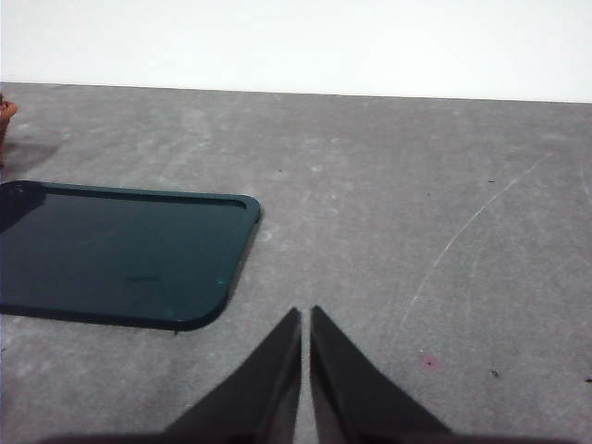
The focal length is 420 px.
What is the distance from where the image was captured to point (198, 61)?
0.68 m

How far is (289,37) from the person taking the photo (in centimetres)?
64.6

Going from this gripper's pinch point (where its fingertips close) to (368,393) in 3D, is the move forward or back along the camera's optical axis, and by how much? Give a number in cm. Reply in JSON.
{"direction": "back", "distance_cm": 4.7}

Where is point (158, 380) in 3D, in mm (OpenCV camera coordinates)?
(-82, 91, 239)

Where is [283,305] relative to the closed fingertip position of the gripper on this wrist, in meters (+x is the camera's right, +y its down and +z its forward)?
(-0.015, 0.029, 0.165)

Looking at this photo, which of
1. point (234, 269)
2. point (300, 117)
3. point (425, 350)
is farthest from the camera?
point (300, 117)

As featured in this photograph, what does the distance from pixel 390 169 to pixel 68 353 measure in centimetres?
34.6

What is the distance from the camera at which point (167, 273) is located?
31.0 centimetres

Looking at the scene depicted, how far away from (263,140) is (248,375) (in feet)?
1.54

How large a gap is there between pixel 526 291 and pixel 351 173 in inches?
8.51

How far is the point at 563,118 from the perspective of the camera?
59.8cm

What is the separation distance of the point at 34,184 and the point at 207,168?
0.554 feet

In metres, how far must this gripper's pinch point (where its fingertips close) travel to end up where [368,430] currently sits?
0.06

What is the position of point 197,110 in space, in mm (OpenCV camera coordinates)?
(-158, -165, 626)

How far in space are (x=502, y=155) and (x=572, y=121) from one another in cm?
18.3

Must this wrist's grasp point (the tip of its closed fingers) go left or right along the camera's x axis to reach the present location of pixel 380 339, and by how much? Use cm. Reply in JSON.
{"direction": "right", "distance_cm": 4.8}

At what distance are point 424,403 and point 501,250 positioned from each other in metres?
0.17

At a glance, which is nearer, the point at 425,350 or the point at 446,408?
the point at 446,408

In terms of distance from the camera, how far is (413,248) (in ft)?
1.13

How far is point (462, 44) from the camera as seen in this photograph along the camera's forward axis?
0.62 metres

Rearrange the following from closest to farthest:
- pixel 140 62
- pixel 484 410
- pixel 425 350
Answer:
pixel 484 410, pixel 425 350, pixel 140 62

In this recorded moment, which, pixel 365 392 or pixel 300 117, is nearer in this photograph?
pixel 365 392

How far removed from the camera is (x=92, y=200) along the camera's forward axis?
39.8 cm

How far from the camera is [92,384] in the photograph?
237 millimetres

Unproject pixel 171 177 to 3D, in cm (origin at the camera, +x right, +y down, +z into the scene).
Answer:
(-14.1, -4.7, 44.6)

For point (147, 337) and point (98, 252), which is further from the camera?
point (98, 252)

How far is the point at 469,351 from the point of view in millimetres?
256
